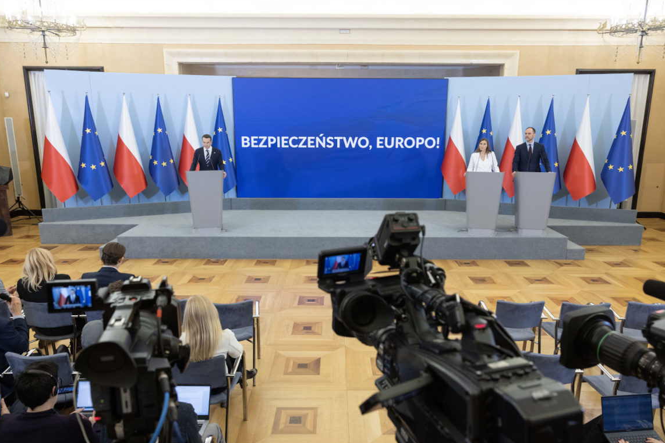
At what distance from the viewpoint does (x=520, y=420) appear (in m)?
0.88

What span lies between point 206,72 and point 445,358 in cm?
892

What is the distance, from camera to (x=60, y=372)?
243 cm

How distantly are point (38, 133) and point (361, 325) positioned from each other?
9097mm

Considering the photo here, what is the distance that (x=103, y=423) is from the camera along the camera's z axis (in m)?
1.10

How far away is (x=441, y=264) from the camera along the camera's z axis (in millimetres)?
6114

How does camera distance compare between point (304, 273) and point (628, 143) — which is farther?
point (628, 143)

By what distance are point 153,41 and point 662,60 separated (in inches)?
370

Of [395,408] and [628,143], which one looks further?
[628,143]

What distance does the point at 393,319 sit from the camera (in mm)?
1608

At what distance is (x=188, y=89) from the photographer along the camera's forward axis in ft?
25.3

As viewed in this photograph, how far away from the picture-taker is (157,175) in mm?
7582

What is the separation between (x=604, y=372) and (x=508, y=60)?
23.1 feet

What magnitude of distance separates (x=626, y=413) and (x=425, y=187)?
626 cm

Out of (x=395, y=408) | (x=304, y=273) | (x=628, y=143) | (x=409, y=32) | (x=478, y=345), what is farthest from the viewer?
(x=409, y=32)

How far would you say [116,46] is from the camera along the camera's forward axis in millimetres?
8352

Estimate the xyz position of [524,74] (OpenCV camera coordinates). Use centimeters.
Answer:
(357, -274, 851)

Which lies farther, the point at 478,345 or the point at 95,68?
the point at 95,68

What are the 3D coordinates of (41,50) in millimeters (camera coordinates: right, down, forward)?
(-5283, -3108, 8343)

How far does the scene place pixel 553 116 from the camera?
726 cm

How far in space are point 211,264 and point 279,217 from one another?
5.88 ft

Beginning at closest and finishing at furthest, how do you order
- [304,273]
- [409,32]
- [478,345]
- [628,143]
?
[478,345]
[304,273]
[628,143]
[409,32]

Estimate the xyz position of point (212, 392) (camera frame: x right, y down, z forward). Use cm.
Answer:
(-66, 94, 252)
